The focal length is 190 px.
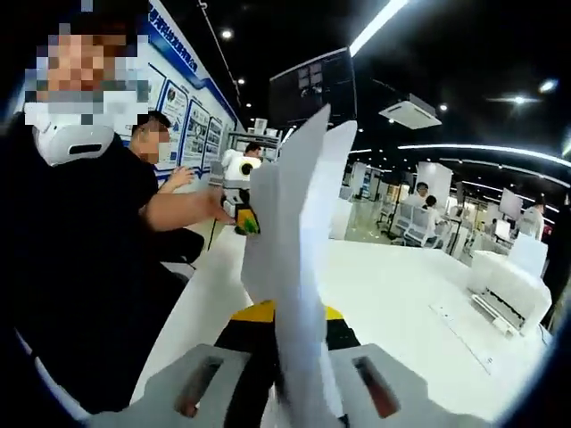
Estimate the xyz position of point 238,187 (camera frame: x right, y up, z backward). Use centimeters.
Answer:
(-9.2, 5.7, -35.2)

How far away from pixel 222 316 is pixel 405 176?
16.287 ft

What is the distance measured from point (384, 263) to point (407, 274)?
9.8 cm

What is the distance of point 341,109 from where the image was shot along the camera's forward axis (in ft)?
2.23

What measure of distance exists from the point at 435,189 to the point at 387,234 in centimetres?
283.4

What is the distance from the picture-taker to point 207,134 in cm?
324.3

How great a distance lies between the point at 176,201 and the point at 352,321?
48.0 centimetres

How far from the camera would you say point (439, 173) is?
14.539 ft

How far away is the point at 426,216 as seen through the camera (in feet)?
7.61

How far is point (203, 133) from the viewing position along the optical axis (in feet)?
10.04

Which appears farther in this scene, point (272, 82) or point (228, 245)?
point (272, 82)

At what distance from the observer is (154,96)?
4.221 feet

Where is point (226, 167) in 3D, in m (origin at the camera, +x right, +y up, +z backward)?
(-0.119, 0.098, -0.349)

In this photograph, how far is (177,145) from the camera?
219.8 cm

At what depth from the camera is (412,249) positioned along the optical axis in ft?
2.63

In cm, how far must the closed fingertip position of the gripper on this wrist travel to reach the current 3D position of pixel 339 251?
54.2

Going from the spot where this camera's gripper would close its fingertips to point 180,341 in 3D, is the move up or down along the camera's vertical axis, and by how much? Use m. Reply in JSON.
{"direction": "down", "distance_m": 0.117}

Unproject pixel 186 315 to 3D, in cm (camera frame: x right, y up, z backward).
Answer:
(-15.9, -15.7, -24.0)

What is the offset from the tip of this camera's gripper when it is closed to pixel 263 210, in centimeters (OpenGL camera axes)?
(-4.3, 6.4, -13.2)

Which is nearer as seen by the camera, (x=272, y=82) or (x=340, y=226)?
(x=272, y=82)

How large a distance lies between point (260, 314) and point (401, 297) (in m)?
0.46

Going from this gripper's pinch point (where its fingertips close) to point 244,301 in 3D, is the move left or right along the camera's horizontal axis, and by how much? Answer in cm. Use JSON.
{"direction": "left", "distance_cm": 8.7}

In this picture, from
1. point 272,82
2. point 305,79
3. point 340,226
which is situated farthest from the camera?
point 340,226

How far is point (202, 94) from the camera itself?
7.948 feet

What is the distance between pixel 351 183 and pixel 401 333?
5.28 metres

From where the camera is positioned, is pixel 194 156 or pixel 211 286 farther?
pixel 194 156

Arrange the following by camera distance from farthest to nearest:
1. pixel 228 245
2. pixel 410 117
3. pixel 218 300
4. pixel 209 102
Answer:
1. pixel 209 102
2. pixel 410 117
3. pixel 228 245
4. pixel 218 300
